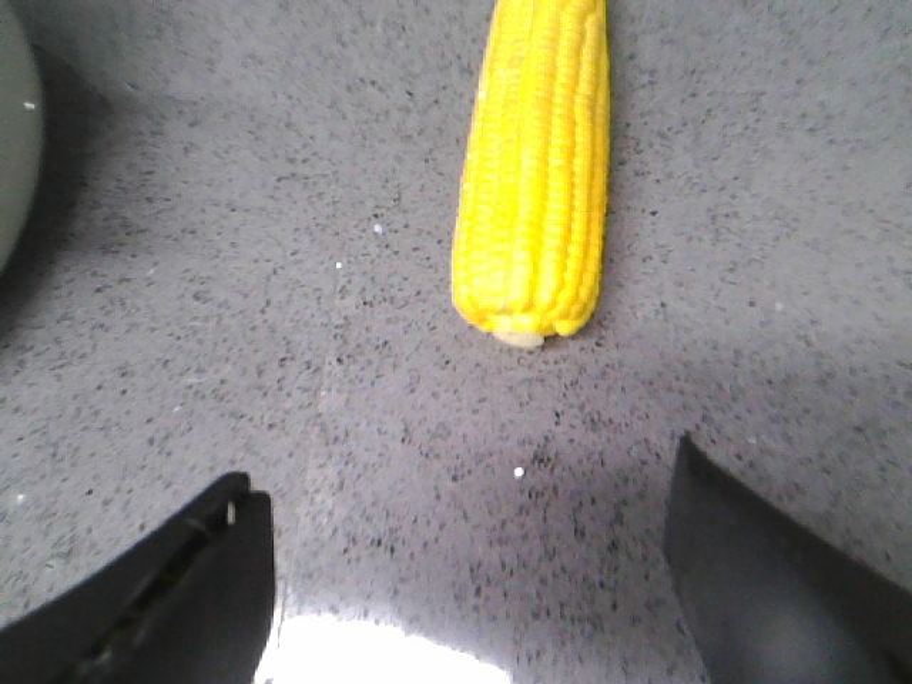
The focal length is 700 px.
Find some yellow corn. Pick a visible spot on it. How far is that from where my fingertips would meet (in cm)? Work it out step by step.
Where the fingertips would meet: pixel (469, 518), depth ≈ 11.7 cm
Yellow corn: pixel (530, 227), depth ≈ 22.4 cm
Ahead = object depth − fingertip depth = 22.4 − 11.7 = 10.7 cm
Right of the fingertips ≈ 2.2 cm
Down from the fingertips ≈ -6.3 cm
Distance = √(ahead² + right² + down²) = √(10.7² + 2.2² + (-6.3)²) = 12.6 cm
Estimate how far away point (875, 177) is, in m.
0.263
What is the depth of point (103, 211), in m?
0.299
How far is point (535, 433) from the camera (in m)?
0.250
